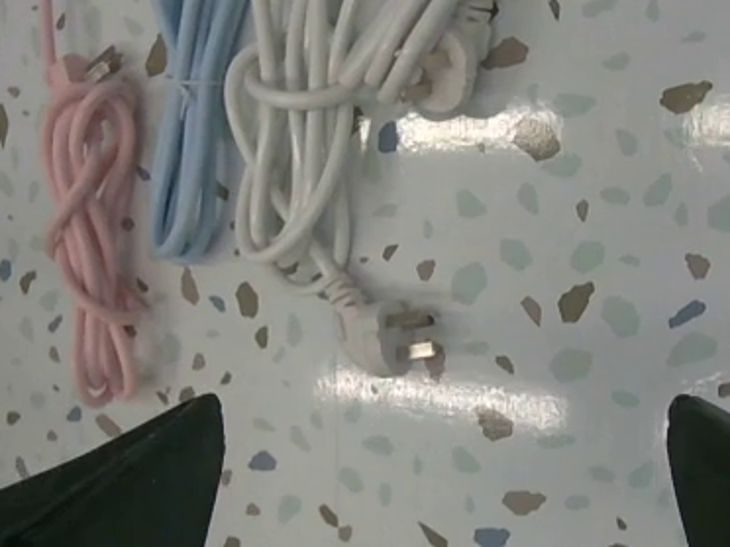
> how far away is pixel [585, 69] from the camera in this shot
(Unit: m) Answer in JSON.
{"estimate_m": 0.309}
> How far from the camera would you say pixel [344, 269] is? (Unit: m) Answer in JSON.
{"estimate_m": 0.380}
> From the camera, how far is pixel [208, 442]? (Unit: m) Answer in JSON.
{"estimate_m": 0.144}
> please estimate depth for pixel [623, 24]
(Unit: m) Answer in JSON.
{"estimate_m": 0.299}
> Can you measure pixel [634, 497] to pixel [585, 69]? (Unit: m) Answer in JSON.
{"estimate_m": 0.180}
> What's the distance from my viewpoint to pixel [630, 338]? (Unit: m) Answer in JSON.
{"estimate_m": 0.309}
